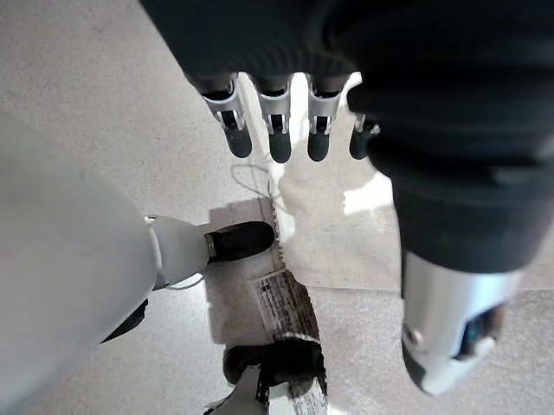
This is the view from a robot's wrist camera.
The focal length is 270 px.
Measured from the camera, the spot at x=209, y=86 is 11.4 centimetres away.
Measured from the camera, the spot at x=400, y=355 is 28.4 centimetres away.
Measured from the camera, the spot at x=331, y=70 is 7.4 centimetres away.
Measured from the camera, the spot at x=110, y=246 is 17.4 centimetres away.
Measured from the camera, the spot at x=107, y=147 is 58.4 centimetres away.
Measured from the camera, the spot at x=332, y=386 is 33.1 centimetres away.
